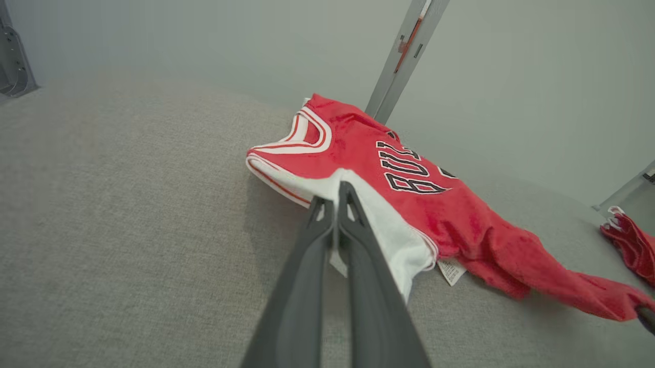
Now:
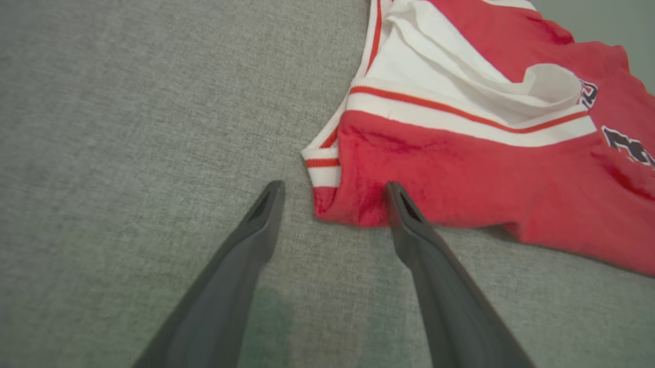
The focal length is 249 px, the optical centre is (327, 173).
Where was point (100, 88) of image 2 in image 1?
[93, 236]
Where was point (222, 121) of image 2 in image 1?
[161, 249]
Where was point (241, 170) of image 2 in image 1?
[169, 276]
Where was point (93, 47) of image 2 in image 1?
[92, 213]
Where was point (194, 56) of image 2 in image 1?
[150, 213]
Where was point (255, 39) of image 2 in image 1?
[188, 198]
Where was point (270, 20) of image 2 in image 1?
[200, 186]
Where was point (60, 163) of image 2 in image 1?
[65, 280]
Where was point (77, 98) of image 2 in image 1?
[79, 243]
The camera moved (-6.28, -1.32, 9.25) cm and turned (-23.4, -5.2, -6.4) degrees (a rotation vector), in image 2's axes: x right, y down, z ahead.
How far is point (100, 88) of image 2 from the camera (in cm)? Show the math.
Match in image 1: (93, 236)
Lens distortion: too large to triangulate
Depth ≈ 9.3 cm
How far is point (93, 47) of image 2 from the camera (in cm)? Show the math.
Match in image 1: (92, 213)
Lens distortion: too large to triangulate
Depth ≈ 9.9 cm
